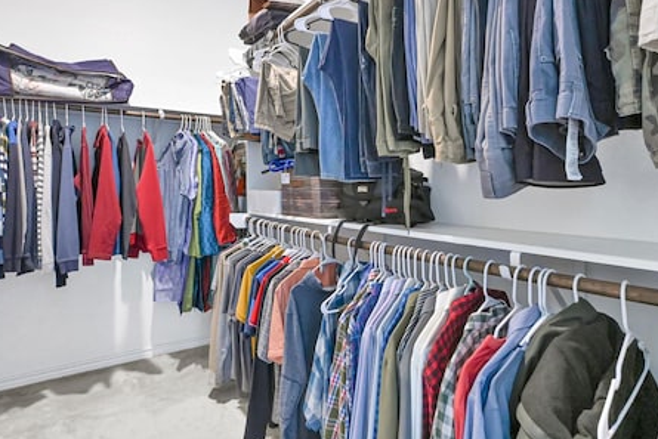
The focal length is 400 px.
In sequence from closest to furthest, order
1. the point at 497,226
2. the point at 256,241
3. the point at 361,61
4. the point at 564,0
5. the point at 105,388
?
the point at 564,0
the point at 361,61
the point at 497,226
the point at 256,241
the point at 105,388

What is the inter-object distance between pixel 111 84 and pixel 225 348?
5.84 feet

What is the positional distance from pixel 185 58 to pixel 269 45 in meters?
1.46

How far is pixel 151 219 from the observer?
2500 mm

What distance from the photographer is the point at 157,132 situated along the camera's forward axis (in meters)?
2.89

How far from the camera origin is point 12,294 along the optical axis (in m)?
2.56

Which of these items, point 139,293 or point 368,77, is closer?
point 368,77

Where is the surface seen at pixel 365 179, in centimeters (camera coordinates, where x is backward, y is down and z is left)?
(-141, -15, -13)

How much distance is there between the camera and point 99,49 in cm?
271

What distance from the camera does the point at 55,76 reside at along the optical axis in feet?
7.51

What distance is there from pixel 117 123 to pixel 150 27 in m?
0.79

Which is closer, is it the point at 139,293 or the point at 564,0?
the point at 564,0

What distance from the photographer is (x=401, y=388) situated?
105cm

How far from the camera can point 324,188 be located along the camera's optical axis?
1.81m

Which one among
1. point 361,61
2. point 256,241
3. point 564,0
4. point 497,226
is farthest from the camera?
point 256,241

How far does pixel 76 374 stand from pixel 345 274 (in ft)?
7.83

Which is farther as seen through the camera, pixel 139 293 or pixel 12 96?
pixel 139 293

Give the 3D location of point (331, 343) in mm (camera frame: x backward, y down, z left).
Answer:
(-1339, 401, -8)

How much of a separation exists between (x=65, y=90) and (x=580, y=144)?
8.69 feet

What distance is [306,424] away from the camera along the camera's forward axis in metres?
1.39

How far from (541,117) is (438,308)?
0.56m

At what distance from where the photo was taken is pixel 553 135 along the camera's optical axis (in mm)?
786

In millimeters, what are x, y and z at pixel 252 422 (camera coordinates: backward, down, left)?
(-1762, 855, 330)
